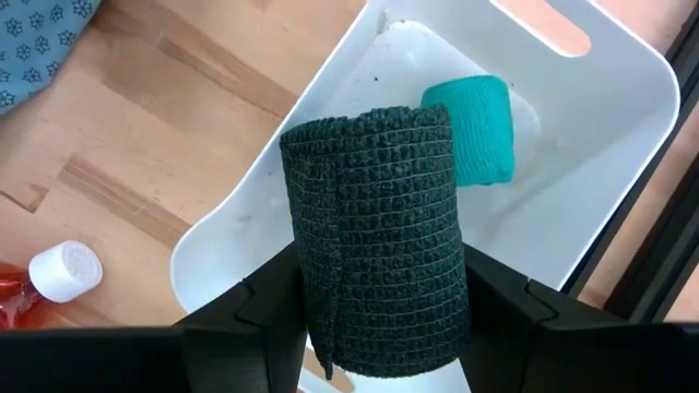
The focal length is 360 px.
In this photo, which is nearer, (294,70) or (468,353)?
(468,353)

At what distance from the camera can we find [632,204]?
225mm

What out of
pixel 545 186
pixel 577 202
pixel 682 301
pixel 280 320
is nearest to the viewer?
pixel 280 320

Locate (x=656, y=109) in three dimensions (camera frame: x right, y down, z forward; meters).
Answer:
(0.136, -0.038, 0.155)

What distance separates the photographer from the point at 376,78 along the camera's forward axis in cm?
21.7

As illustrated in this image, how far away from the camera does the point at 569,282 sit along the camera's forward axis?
0.22 meters

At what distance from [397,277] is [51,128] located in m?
0.24

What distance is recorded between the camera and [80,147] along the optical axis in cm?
21.1

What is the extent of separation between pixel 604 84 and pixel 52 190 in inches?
12.06

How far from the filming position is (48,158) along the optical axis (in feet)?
0.69

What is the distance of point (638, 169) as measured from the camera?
0.15 meters

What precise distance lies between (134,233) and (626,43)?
0.888 feet

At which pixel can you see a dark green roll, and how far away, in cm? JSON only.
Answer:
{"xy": [376, 240], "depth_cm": 7.1}

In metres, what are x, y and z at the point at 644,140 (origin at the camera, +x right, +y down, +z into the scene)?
(0.133, -0.024, 0.157)

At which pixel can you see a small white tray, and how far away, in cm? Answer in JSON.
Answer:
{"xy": [612, 98], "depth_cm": 16.7}

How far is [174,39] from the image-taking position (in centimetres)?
21.2

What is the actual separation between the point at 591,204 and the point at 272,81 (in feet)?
0.60

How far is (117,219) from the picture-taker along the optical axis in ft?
0.70

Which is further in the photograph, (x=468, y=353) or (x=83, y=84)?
(x=83, y=84)

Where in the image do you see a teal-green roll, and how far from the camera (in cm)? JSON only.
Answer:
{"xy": [480, 130], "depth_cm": 17.3}
